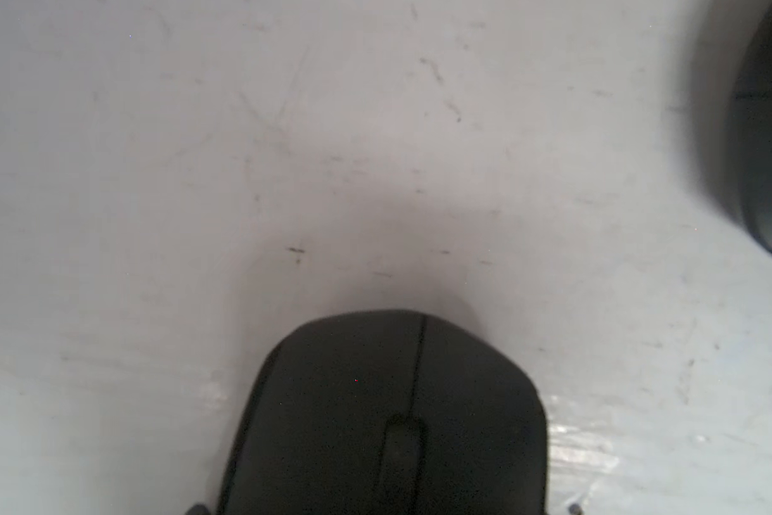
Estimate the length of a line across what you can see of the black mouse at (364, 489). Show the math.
True size ≈ 5.4 cm
Edge pixels: (222, 489), (544, 489)
Size in pixels = 544 - 222 = 322 px
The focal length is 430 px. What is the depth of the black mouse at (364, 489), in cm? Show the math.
Distance = focal length × true size / size in pixels = 430 × 5.4 / 322 = 7.2 cm
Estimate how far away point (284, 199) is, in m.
0.08
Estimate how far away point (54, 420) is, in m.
0.09
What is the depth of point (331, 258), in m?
0.09
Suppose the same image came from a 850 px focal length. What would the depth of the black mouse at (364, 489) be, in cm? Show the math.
Distance = focal length × true size / size in pixels = 850 × 5.4 / 322 = 14.3 cm
